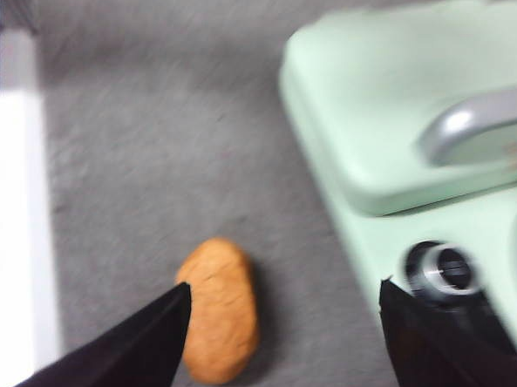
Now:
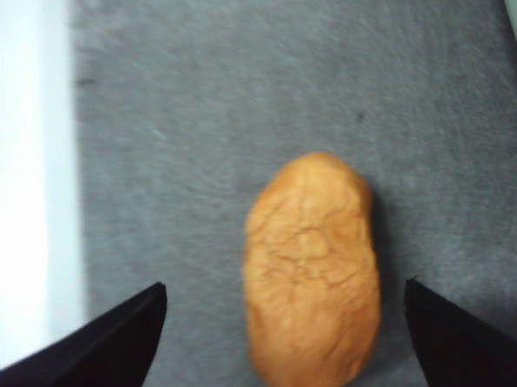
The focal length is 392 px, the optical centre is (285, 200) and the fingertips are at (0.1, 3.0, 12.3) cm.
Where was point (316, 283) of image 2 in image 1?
[218, 304]
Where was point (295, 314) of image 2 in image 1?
[207, 321]
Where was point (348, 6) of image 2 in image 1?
[229, 161]
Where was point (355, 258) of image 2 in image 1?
[238, 288]
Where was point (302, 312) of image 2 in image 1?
[211, 320]
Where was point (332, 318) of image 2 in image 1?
[228, 321]
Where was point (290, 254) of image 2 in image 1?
[202, 291]
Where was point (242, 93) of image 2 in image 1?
[168, 211]
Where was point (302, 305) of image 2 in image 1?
[211, 316]
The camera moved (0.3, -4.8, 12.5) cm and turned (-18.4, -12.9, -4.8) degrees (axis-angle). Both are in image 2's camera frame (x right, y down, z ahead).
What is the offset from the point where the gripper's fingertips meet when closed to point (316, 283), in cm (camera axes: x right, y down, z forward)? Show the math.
Same point in image 1: (218, 304)
Lens distortion: small
With the camera's turn undone = (218, 304) rotated by (18.4, 12.9, 4.8) degrees = (305, 173)
Parallax in y = 173 - 283 = -110 px
Pixels from centre = 173 - 200 = -27 px
Depth = (focal length * move down - pixels from centre * move ahead) / parallax = (392 * (-4.8) - (-27) * 12.5) / (-110) = (-1881.6 - (-337.5)) / (-110) = -1544.1 / (-110) = 14.0 cm
Right of the camera = (x - centre x) * depth / focal length = (316 - 285) * 14.0 / 392 = 1.1 cm
Down from the camera = (y - centre y) * depth / focal length = (283 - 200) * 14.0 / 392 = 3.0 cm
Offset = (right, down, depth) - fingertips = (1.1, 3.0, 14.0) - (0.1, 3.0, 12.3) = (1.0, 0.0, 1.7) cm
If I closed now, would that point be between the fingertips? no
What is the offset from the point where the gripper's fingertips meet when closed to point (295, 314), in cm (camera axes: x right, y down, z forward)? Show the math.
Same point in image 1: (207, 321)
Lens distortion: small
With the camera's turn undone = (207, 321) rotated by (18.4, 12.9, 4.8) degrees = (294, 187)
Parallax in y = 187 - 314 = -127 px
Pixels from centre = 187 - 200 = -13 px
Depth = (focal length * move down - pixels from centre * move ahead) / parallax = (392 * (-4.8) - (-13) * 12.5) / (-127) = (-1881.6 - (-162.5)) / (-127) = -1719.1 / (-127) = 13.5 cm
Right of the camera = (x - centre x) * depth / focal length = (295 - 285) * 13.5 / 392 = 0.3 cm
Down from the camera = (y - centre y) * depth / focal length = (314 - 200) * 13.5 / 392 = 3.9 cm
Offset = (right, down, depth) - fingertips = (0.3, 3.9, 13.5) - (0.1, 3.0, 12.3) = (0.2, 0.9, 1.2) cm
If I closed now, would that point be between the fingertips? maybe
